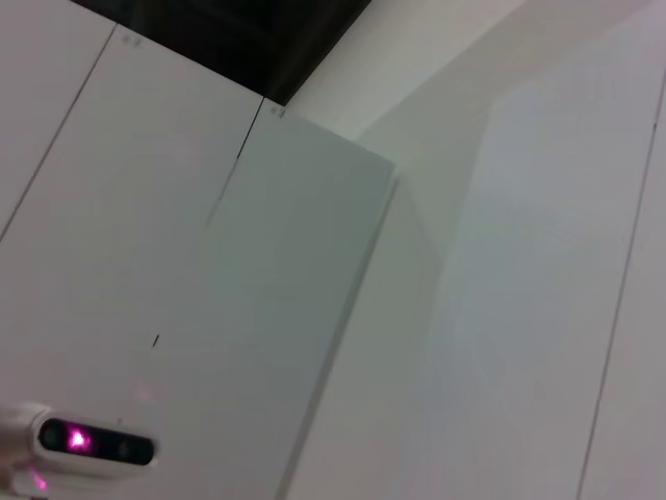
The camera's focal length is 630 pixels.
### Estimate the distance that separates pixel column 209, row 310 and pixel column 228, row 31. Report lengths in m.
2.57 meters

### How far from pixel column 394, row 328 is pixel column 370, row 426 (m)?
0.19 meters

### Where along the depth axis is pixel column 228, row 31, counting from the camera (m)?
3.52 meters

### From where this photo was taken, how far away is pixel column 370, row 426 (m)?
1.11 meters

